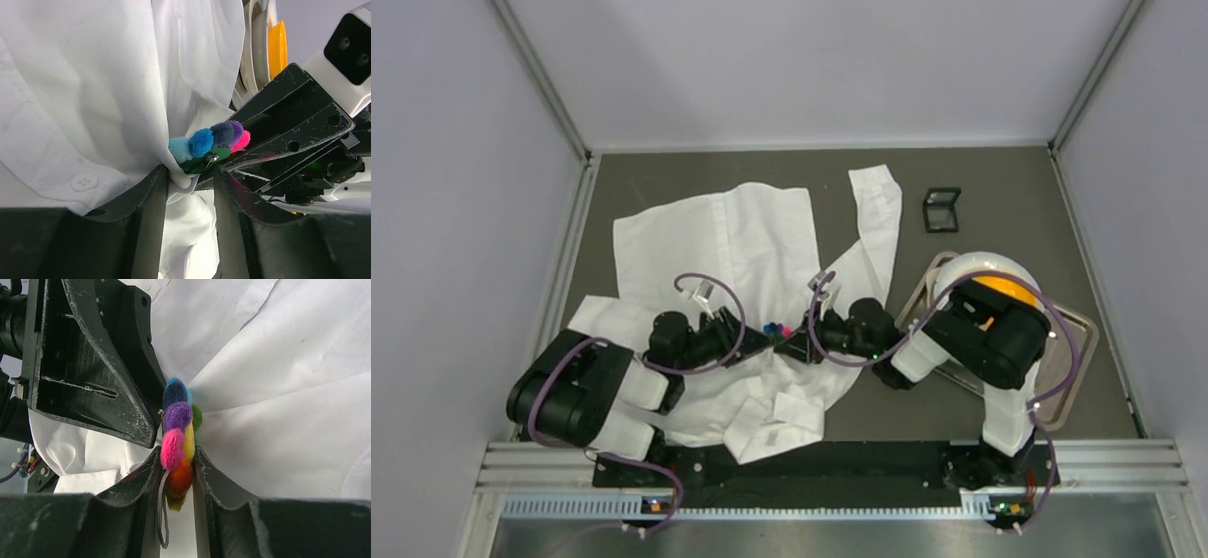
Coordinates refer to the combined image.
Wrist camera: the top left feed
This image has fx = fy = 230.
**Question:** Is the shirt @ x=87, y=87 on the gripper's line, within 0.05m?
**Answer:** no

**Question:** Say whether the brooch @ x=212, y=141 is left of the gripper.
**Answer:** no

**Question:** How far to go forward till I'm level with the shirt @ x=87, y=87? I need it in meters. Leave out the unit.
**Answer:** 0.017

